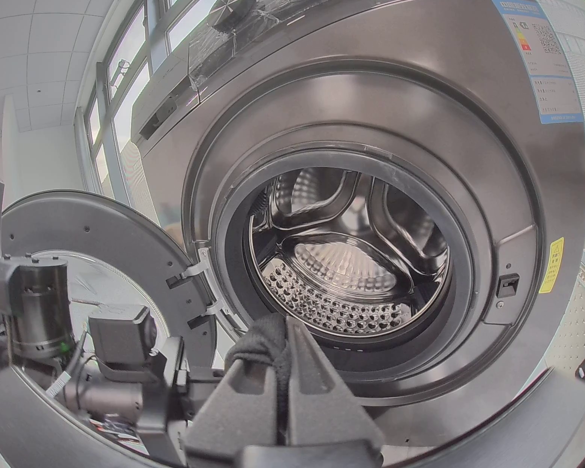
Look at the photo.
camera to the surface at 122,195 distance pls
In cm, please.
185.7 centimeters
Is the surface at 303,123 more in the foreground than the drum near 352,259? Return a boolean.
true
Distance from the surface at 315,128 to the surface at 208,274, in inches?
10.8 inches
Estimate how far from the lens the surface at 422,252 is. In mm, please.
436 millimeters
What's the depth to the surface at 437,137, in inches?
4.8 inches
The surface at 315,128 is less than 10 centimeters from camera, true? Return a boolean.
false
